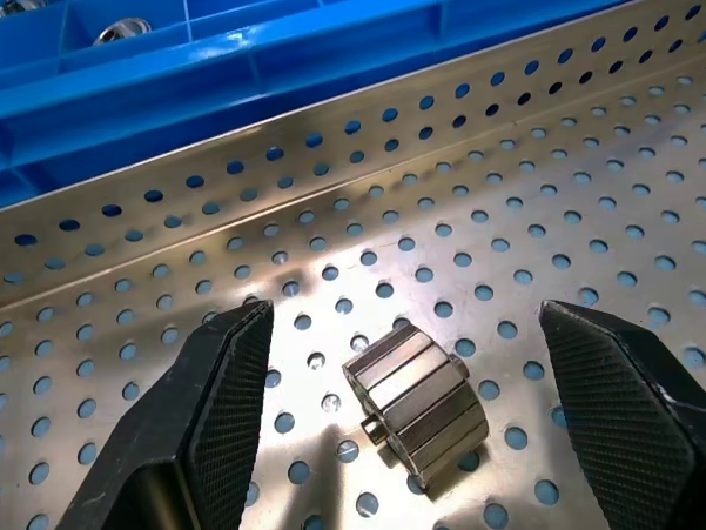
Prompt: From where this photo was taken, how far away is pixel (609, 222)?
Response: 166mm.

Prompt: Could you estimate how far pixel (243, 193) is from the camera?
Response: 176mm.

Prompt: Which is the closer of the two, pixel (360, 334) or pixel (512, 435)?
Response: Pixel (512, 435).

